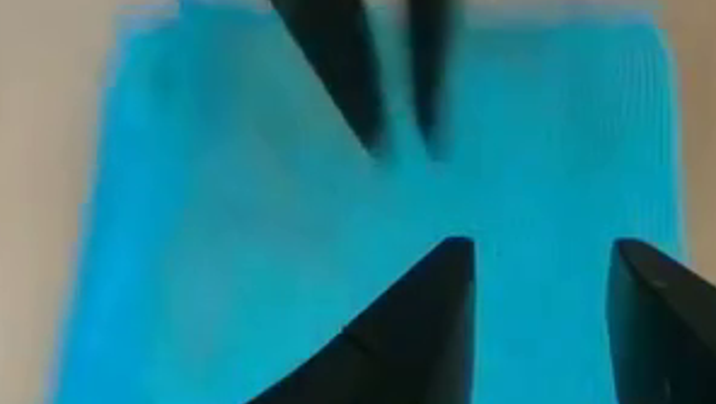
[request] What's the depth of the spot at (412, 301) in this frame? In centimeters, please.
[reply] ~8.3 cm
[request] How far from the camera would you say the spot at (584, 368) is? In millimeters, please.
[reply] ~188 mm
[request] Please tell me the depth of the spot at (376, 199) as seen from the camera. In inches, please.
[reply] ~8.5 in
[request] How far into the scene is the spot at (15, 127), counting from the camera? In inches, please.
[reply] ~9.7 in
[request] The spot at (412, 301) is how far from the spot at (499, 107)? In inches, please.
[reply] ~5.7 in
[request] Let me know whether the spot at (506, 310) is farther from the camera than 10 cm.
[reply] yes
